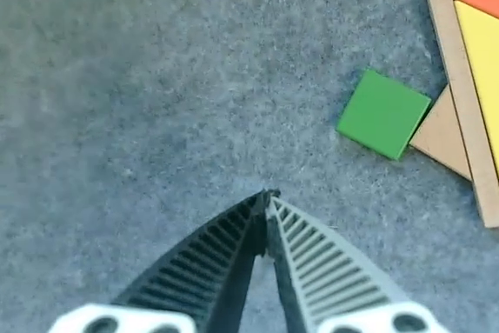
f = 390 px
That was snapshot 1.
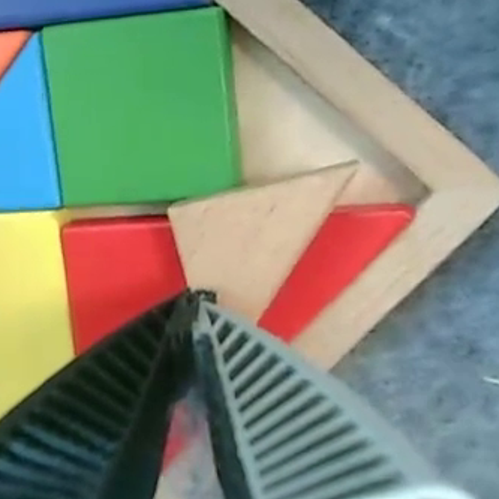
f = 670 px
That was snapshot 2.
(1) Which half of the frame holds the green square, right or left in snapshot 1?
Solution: Right
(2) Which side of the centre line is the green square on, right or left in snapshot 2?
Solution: Left
